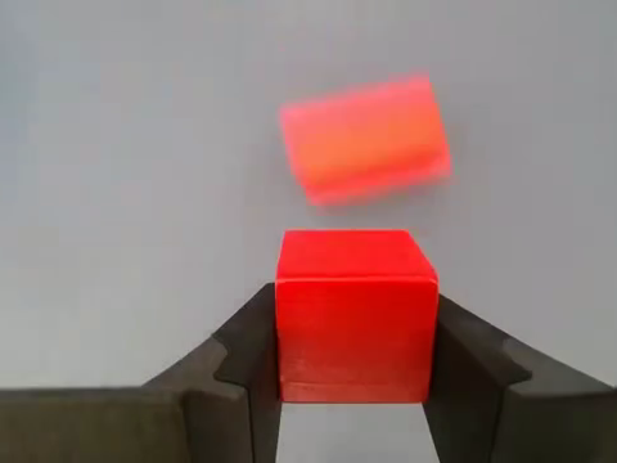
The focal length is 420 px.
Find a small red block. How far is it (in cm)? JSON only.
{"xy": [354, 309], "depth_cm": 8.1}
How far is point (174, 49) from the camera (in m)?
0.208
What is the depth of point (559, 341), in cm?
18.7
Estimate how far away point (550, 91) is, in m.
0.190
